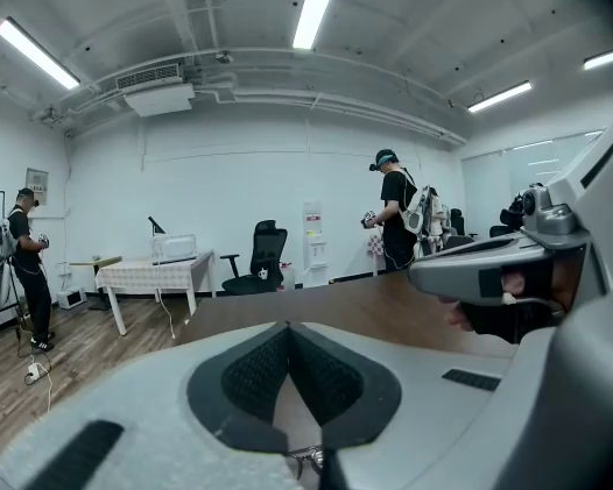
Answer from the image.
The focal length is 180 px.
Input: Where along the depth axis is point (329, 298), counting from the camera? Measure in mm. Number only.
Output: 694
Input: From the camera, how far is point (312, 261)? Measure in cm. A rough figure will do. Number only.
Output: 250
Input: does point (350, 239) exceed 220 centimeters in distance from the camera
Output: Yep
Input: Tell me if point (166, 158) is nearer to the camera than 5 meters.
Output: Yep
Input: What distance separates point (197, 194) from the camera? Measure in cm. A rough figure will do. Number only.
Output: 217
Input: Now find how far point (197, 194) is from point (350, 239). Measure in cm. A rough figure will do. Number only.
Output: 248
